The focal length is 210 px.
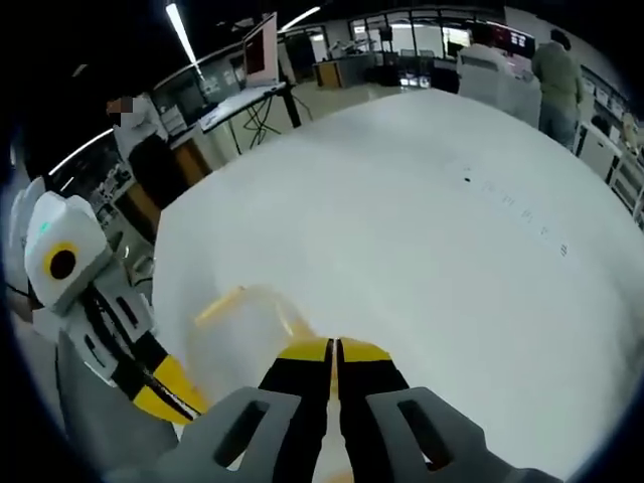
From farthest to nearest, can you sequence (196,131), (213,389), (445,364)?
(196,131), (213,389), (445,364)

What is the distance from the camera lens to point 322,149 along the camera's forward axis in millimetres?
454

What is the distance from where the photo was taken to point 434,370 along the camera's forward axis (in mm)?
160

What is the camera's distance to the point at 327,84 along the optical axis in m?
4.024

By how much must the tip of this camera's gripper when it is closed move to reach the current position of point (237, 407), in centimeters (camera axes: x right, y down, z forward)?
(-3.8, -0.8, -8.3)

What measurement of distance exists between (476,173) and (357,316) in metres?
0.331

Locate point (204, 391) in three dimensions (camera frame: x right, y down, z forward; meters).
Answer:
(-0.155, 0.181, 0.181)

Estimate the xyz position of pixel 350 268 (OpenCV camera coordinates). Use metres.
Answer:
(0.024, 0.028, 0.251)

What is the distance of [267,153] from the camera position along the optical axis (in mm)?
513

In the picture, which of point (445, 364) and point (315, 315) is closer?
point (445, 364)

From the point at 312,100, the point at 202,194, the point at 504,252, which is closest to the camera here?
the point at 504,252

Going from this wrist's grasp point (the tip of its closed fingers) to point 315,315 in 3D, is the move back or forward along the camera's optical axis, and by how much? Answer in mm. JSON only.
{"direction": "forward", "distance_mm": 96}

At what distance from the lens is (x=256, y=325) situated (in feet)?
0.749

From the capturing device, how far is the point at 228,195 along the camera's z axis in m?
0.423

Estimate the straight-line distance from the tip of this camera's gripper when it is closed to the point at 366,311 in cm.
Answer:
9.2

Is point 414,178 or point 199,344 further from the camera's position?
point 414,178

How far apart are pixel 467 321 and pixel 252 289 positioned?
0.260 meters

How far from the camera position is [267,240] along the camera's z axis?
0.308 m

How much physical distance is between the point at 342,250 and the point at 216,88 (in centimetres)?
643.8

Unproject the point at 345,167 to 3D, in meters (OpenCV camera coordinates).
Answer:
(0.029, -0.146, 0.385)

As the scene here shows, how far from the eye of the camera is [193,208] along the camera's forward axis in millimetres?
435

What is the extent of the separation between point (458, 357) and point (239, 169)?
22.80 inches

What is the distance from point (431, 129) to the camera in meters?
0.438

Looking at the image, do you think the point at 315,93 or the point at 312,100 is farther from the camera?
the point at 315,93

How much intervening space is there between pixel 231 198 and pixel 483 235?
1.502ft

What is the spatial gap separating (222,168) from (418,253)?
562mm

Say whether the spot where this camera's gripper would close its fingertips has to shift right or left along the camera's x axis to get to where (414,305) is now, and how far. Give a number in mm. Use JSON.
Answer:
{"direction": "right", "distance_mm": 77}
